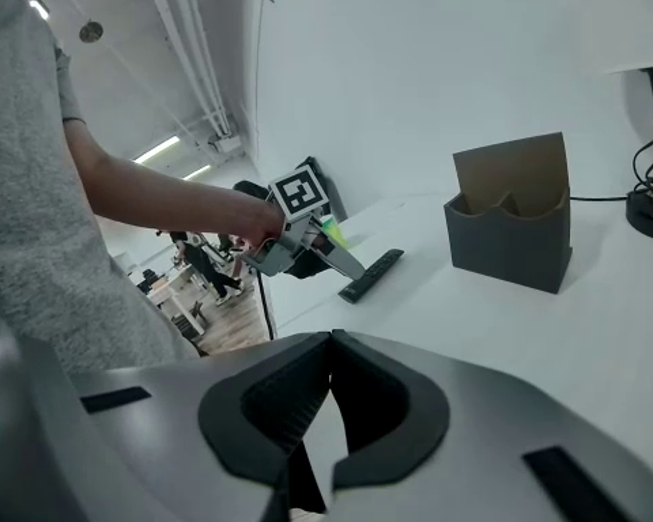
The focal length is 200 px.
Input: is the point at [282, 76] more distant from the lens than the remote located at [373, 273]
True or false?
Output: true
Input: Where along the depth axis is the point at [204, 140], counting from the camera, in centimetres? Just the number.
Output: 360.3
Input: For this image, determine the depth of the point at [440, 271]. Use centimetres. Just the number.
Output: 31.3
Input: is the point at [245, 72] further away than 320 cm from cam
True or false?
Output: false
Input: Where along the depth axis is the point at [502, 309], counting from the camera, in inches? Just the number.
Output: 7.7
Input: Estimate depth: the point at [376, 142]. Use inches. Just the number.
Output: 28.7
